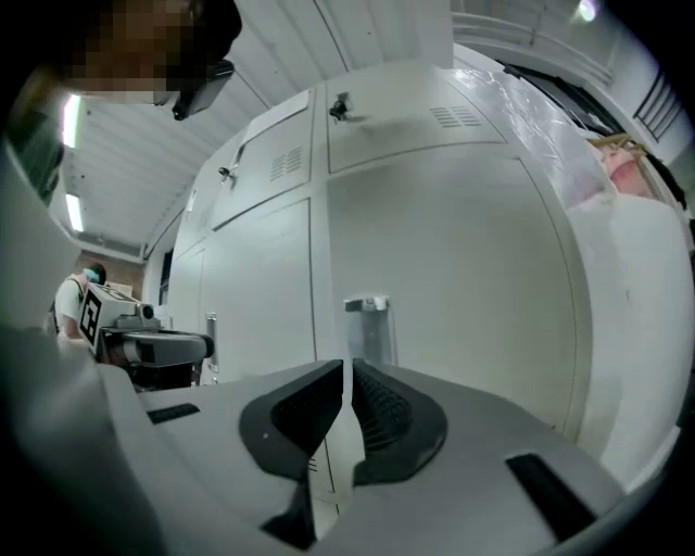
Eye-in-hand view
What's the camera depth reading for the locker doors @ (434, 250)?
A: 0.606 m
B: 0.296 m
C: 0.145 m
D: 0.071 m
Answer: C
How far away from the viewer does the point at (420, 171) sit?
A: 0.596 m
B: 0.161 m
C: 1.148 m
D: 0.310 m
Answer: B
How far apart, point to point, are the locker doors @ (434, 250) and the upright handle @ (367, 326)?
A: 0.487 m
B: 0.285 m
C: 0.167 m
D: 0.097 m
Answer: D
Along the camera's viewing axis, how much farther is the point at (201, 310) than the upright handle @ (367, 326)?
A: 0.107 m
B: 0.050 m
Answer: A
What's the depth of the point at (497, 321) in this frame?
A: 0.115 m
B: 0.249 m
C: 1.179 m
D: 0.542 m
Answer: A
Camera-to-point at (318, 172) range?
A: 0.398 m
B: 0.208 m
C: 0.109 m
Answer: B
